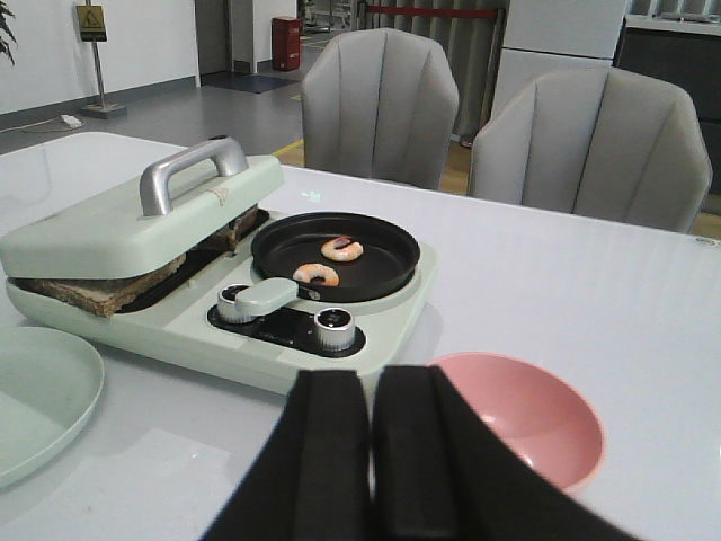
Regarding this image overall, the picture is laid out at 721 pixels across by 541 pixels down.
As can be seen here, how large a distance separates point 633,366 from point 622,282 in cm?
17.8

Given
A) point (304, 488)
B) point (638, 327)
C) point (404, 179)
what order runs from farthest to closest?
point (404, 179) → point (638, 327) → point (304, 488)

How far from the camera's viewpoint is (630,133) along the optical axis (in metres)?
1.207

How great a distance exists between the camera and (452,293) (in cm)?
62.8

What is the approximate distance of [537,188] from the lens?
1.302 m

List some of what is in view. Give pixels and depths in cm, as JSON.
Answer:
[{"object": "pan handle", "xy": [267, 296], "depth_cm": 41.1}]

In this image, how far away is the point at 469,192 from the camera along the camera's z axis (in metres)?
1.285

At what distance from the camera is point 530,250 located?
2.433 feet

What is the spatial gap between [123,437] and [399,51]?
1587 millimetres

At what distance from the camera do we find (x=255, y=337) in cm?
42.9

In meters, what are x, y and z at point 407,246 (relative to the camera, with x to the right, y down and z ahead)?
(0.050, -0.011, 0.560)

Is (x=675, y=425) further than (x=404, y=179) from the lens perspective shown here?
No

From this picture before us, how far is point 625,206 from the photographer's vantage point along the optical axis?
1223mm

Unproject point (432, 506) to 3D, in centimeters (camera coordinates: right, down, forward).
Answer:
(1.0, 3.3, 7.5)

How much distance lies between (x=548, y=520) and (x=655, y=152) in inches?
50.49

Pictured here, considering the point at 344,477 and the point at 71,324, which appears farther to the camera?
the point at 71,324

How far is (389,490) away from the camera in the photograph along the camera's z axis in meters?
0.078

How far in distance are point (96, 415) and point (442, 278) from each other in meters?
0.389
